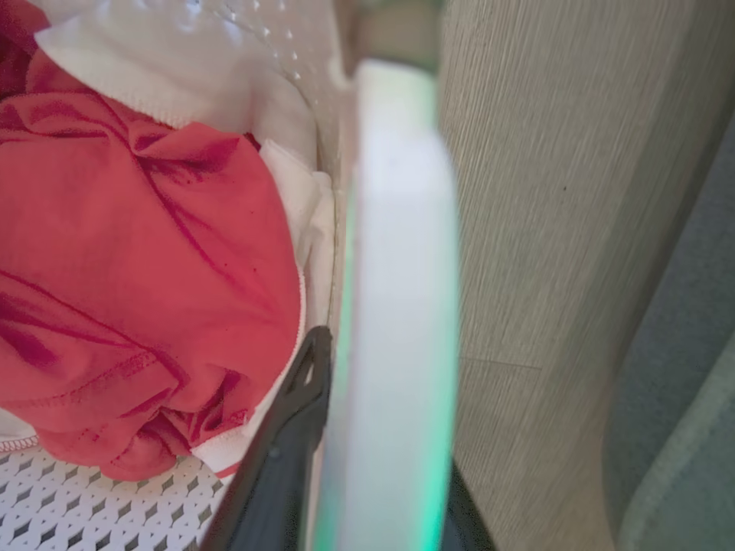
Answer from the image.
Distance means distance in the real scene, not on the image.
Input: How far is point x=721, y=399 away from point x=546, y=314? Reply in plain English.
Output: Looks like 5.6 in.
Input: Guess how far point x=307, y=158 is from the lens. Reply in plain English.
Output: The depth is 6.5 in.
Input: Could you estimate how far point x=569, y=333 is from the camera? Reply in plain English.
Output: Looks like 10.7 in.
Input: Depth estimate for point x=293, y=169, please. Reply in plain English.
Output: Depth: 6.3 in.
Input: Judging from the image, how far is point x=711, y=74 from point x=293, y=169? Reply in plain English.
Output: Roughly 9.4 in in a straight line.
